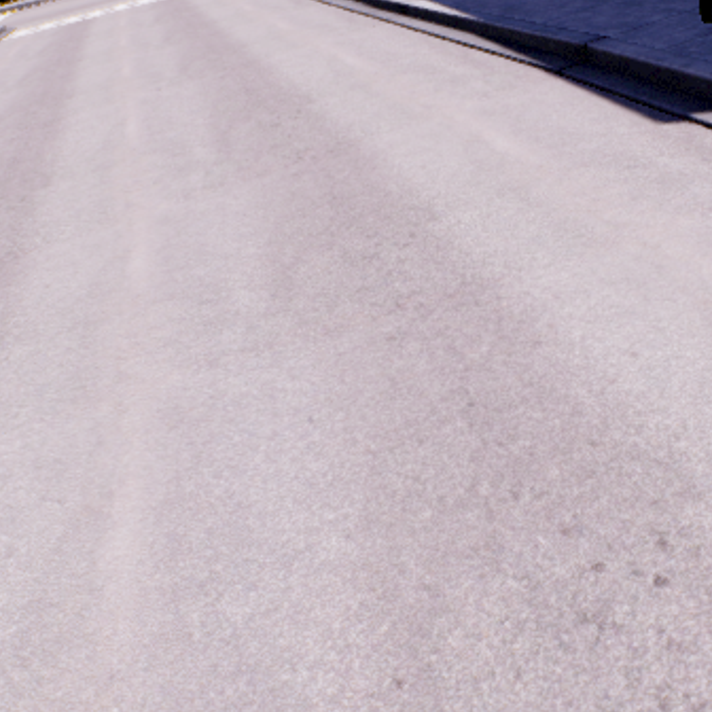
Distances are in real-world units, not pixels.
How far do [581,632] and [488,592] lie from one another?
16.5 inches

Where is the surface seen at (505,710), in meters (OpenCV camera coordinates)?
(0.55, 1.26, 2.41)

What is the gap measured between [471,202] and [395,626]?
4.02 metres

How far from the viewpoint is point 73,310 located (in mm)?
6288

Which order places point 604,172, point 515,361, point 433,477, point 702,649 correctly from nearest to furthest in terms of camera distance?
point 702,649 < point 433,477 < point 515,361 < point 604,172

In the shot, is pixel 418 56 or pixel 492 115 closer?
pixel 492 115

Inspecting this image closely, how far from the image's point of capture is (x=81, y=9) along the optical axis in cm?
3603

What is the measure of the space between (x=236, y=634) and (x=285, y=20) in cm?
1747

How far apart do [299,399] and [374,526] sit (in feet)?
3.97

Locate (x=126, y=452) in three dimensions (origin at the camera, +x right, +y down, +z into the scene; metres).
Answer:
(-1.33, 0.57, 4.38)

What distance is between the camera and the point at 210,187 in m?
8.05

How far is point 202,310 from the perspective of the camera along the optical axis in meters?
5.62

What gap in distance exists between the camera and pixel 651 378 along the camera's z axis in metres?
3.47

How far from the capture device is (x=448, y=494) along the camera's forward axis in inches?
130

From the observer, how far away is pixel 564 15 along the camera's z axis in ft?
31.5

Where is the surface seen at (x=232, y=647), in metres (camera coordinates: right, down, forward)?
(-0.49, 1.21, 3.02)

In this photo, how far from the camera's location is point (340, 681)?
8.96 feet

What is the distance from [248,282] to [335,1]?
14.8 meters

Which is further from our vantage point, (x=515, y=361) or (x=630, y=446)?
(x=515, y=361)

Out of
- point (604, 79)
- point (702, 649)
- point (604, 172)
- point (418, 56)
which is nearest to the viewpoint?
point (702, 649)

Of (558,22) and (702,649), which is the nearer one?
(702,649)

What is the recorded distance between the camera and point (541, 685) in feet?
7.99

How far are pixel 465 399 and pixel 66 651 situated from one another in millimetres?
2200
